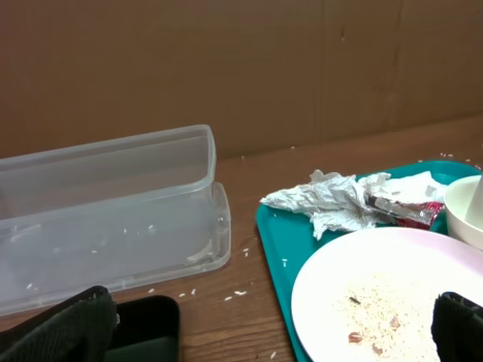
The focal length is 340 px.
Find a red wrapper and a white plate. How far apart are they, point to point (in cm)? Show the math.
Red wrapper: pixel (414, 216), depth ~ 34.3 cm
White plate: pixel (389, 249), depth ~ 33.0 cm
Difference in the image plane ~ 4.3 cm
Depth difference = 34.3 - 33.0 = 1.3 cm
Distance = sqrt(difference in the image plane**2 + depth difference**2) = sqrt(4.3**2 + 1.3**2) = 4.5 cm
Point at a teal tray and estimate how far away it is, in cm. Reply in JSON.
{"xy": [290, 243], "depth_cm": 37.8}
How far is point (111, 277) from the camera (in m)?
0.355
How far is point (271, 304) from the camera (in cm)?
31.1
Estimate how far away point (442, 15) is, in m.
0.563
